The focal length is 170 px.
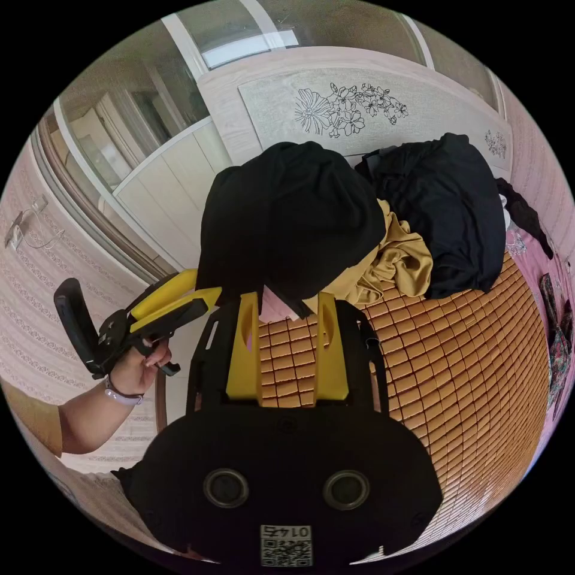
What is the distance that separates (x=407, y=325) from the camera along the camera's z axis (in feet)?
0.812

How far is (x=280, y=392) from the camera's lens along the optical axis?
0.257 meters

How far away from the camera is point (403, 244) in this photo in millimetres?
254

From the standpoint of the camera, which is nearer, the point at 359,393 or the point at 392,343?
the point at 359,393

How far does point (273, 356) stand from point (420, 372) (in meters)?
0.258

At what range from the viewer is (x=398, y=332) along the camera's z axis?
9.75 inches

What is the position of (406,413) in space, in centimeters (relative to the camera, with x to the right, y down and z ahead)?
(18.4, 18.8, 18.0)

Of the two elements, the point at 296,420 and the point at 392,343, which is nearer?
the point at 296,420

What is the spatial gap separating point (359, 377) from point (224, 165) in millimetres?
646

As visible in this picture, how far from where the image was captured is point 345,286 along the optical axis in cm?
24.1

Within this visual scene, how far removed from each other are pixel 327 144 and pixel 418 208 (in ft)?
1.083

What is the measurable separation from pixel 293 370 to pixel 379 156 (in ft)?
1.511

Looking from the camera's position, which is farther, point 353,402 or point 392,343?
point 392,343

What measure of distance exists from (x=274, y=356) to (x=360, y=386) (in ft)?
0.814

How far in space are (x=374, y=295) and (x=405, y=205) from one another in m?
0.185

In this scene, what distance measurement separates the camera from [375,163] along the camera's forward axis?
0.260 metres

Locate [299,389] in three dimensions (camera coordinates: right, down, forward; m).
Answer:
(0.019, 0.160, 0.252)

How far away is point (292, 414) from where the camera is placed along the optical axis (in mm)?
47

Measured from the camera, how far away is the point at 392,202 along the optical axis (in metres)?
0.261

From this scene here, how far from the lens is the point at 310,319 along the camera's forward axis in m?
0.305

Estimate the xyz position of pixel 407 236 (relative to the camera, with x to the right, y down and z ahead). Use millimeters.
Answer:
(213, -101, 245)
